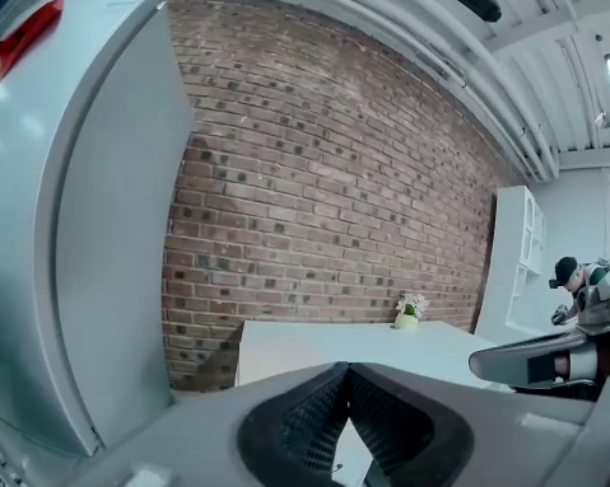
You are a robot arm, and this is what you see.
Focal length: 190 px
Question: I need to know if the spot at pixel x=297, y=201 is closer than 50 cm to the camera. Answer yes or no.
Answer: No

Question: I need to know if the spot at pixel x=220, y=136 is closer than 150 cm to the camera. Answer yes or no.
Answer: Yes

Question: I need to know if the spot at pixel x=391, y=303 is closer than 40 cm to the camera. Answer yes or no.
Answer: No

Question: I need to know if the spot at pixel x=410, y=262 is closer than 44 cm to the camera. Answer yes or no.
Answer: No

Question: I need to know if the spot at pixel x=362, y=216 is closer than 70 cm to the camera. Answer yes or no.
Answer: No

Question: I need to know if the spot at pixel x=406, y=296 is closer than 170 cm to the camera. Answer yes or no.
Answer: Yes

